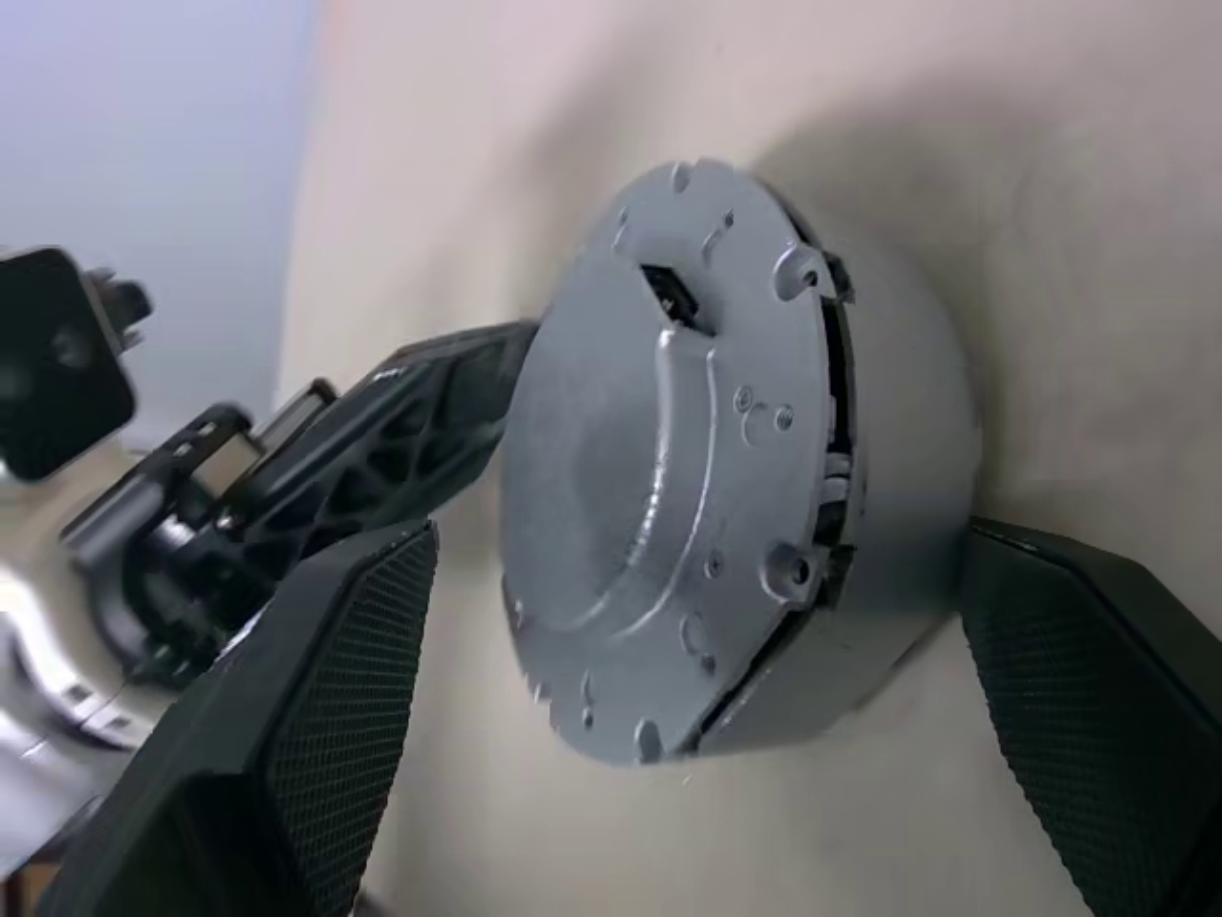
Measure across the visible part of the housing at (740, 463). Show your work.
Physical size: about 7.0 cm
Endpoints: (740, 170), (740, 749)
Apparent size = 749 - 170 = 579 px
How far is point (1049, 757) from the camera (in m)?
0.08
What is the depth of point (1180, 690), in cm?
6.1
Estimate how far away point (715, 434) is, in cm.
9.1
